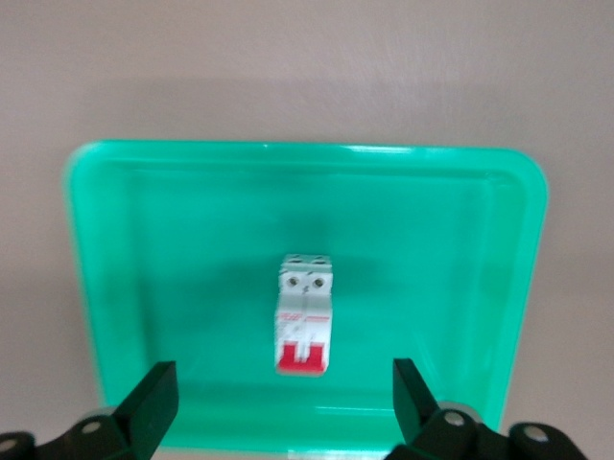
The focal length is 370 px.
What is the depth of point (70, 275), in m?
0.31
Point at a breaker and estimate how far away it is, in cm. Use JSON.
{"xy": [304, 327], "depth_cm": 24.7}
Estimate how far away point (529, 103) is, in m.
0.26
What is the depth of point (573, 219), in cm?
28.6
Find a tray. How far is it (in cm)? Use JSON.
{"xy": [451, 249], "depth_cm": 29.5}
